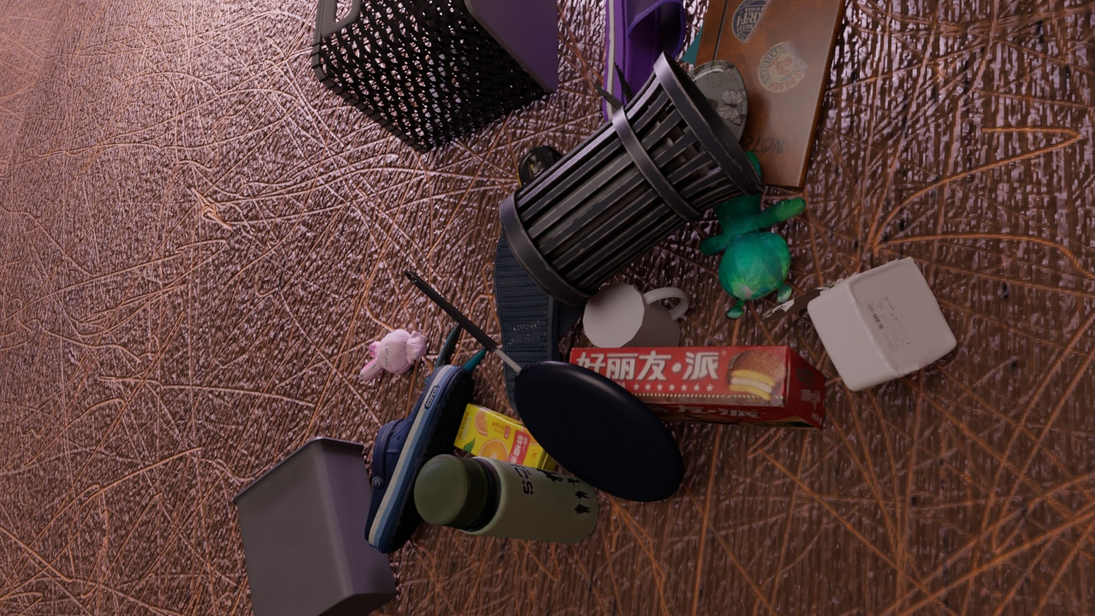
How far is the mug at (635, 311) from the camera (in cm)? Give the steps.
Edges: (584, 309), (688, 309)
Real span ≈ 11.4 cm
Span in pixels = 688 - 584 = 104 px
Focal length ≈ 780 px
Depth = focal length * real span / span in pixels = 780 * 11.4 / 104 = 85.5 cm
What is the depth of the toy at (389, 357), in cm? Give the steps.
Edges: (359, 376), (425, 337)
Real span ≈ 10.9 cm
Span in pixels = sqrt((425 - 359)^2 + (376 - 337)^2) = 77 px
Depth = focal length * real span / span in pixels = 780 * 10.9 / 77 = 110.4 cm
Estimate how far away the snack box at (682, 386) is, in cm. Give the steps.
Edges: (570, 362), (822, 375)
Real span ≈ 25.7 cm
Span in pixels = sqrt((822 - 570)^2 + (375 - 362)^2) = 252 px
Depth = focal length * real span / span in pixels = 780 * 25.7 / 252 = 79.5 cm
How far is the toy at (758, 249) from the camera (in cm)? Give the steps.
Edges: (741, 195), (741, 316)
Real span ≈ 12.8 cm
Span in pixels = 316 - 195 = 121 px
Depth = focal length * real span / span in pixels = 780 * 12.8 / 121 = 82.5 cm
